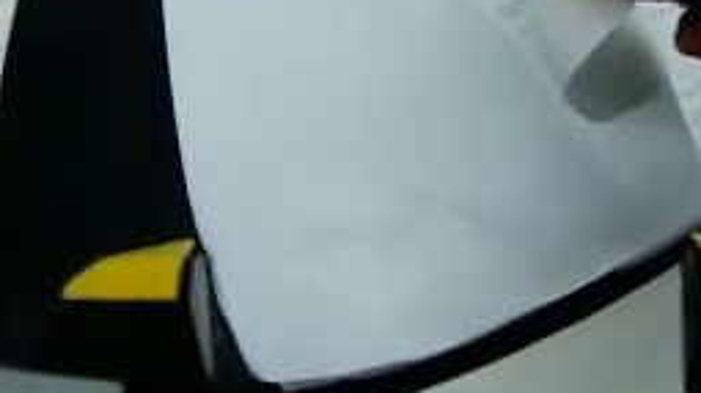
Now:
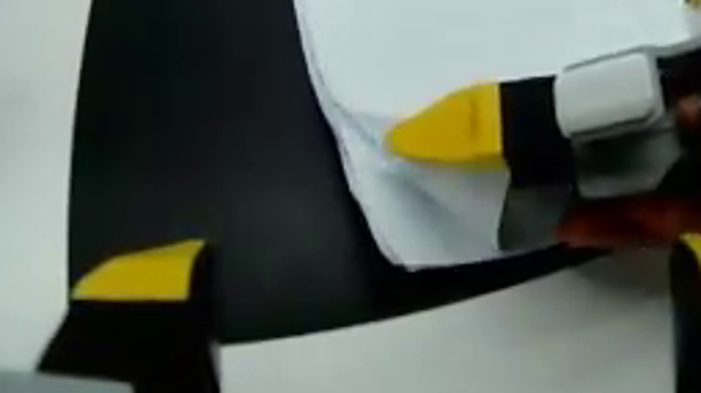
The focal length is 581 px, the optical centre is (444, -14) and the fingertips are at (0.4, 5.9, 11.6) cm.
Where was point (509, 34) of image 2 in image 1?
[379, 127]
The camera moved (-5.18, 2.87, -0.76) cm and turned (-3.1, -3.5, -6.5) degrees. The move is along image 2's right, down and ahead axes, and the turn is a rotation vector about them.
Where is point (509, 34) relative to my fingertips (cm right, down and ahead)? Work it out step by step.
In image 1: (379, 127)
Lens distortion: small
Without the rotation = (379, 127) rotated by (3.1, 3.5, 6.5) degrees = (402, 87)
Parallax in x = 402 - 509 = -107 px
Pixels from centre = 402 - 444 = -42 px
Depth = (focal length * move right - pixels from centre * move ahead) / parallax = (581 * (-5.18) - (-42) * (-0.76)) / (-107) = (-3009.58 - 31.92) / (-107) = -3041.5 / (-107) = 28.4 cm
Right of the camera = (x - centre x) * depth / focal length = (509 - 444) * 28.4 / 581 = 3.2 cm
Down from the camera = (y - centre y) * depth / focal length = (34 - (-14)) * 28.4 / 581 = 2.3 cm
Offset = (right, down, depth) - fingertips = (3.2, 2.3, 28.4) - (0.4, 5.9, 11.6) = (2.8, -3.6, 16.8) cm
Between the fingers? no
